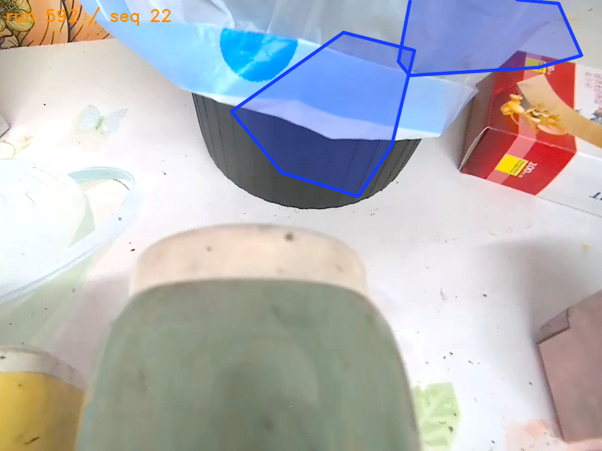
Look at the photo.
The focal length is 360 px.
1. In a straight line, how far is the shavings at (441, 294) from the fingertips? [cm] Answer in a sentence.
I estimate 19.3 cm.
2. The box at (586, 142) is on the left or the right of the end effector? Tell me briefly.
Right, judging by the image.
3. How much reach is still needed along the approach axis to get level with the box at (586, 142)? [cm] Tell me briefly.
18.7 cm forward.
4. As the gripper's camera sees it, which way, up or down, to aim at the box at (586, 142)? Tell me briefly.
Should be up.
